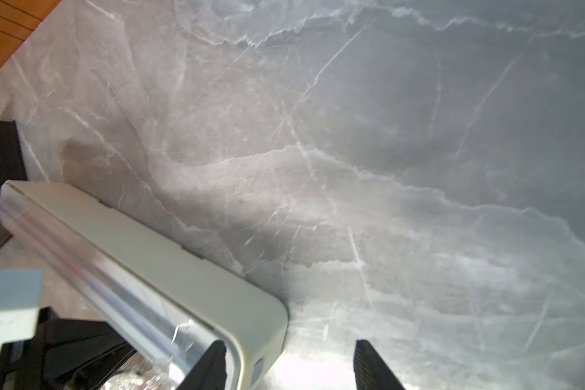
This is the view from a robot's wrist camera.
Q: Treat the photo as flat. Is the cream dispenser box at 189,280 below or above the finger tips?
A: In the photo, the cream dispenser box at 189,280 is above the finger tips.
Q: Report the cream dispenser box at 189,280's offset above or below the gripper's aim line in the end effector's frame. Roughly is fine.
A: It's 3 centimetres down.
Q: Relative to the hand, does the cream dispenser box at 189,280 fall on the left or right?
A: Left, that's it.
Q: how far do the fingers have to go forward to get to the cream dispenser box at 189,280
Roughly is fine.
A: Close to 8 centimetres.
